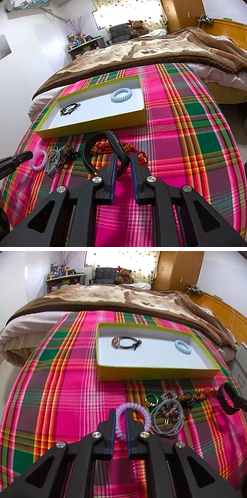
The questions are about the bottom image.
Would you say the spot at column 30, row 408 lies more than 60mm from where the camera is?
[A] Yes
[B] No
[A]
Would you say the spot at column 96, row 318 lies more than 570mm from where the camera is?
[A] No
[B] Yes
[A]
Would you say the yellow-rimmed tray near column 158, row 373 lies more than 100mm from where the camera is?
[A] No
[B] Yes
[B]
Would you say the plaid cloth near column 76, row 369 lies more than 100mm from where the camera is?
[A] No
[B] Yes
[B]
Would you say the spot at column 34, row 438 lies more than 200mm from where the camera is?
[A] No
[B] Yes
[A]
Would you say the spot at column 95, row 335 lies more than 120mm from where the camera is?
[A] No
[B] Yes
[B]
